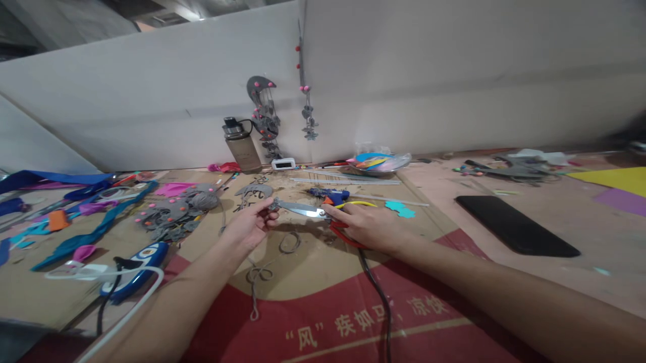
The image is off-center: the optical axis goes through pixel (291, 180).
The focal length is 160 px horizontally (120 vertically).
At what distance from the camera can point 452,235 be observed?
0.30 metres

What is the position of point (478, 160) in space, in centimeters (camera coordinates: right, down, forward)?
(60.4, -8.5, 51.5)

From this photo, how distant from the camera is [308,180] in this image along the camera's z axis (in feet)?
1.67

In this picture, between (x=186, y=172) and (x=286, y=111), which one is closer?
(x=286, y=111)

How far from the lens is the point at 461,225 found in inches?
12.51

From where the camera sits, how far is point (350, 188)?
1.482 ft

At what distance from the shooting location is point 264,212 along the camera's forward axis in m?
0.32

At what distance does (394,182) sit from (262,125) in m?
0.44

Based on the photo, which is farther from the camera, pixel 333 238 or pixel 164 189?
pixel 164 189

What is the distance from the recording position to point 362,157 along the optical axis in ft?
1.60

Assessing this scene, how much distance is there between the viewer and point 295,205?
0.999 feet

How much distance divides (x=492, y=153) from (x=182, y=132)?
1.14m

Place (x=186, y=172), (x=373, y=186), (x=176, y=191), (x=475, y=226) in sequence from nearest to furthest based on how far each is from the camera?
(x=475, y=226), (x=373, y=186), (x=176, y=191), (x=186, y=172)

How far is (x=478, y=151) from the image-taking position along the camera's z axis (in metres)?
0.57

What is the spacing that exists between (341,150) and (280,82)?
0.32 m

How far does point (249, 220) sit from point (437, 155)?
2.271 feet

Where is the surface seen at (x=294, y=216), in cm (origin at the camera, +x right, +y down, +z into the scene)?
(0.8, 11.6, 37.5)

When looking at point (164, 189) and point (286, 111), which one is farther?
point (164, 189)

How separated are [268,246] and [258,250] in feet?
0.07

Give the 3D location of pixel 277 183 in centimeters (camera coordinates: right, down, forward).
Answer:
(-4.6, 1.4, 51.2)

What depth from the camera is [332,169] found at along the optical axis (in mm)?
555

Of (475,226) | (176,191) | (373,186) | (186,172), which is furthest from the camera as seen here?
(186,172)

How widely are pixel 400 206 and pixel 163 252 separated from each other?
53.2 centimetres
